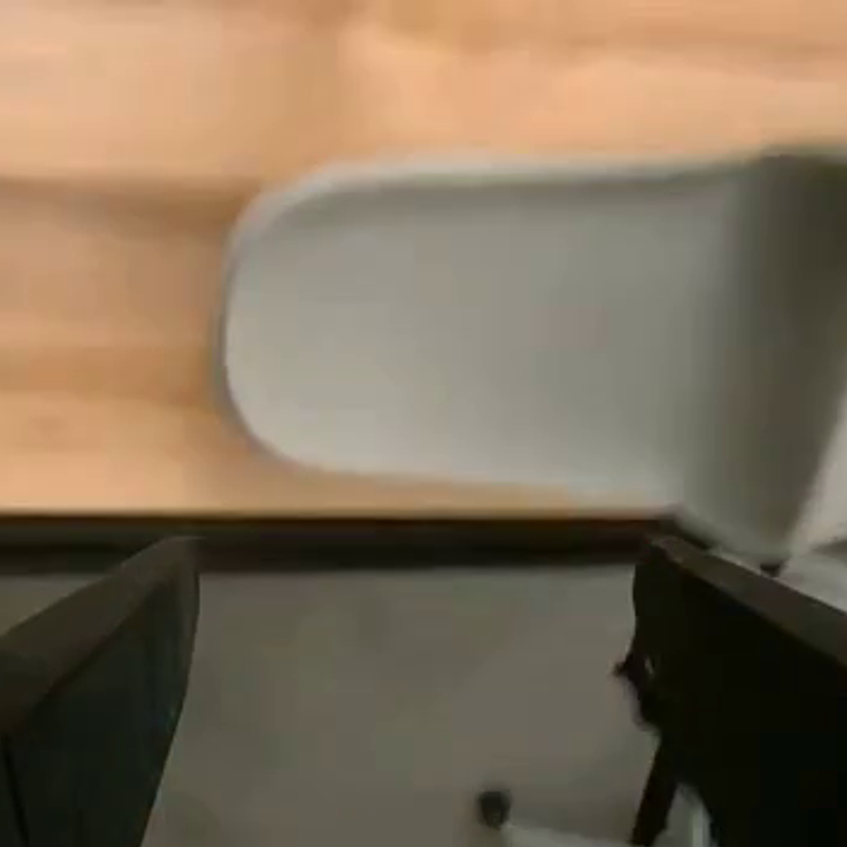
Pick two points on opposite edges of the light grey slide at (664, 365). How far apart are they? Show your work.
Real size: about 10.6 cm
Edges: (664, 164), (664, 508)
Size in the image = 508 - 164 = 344 px
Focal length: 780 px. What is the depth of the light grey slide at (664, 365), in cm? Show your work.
Depth = focal length * real size / size in the image = 780 * 10.6 / 344 = 24.0 cm
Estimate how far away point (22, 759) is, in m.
0.059
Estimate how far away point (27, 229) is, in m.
0.201
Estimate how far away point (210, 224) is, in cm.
20.4
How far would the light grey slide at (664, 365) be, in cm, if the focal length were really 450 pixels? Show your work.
Depth = focal length * real size / size in the image = 450 * 10.6 / 344 = 13.9 cm
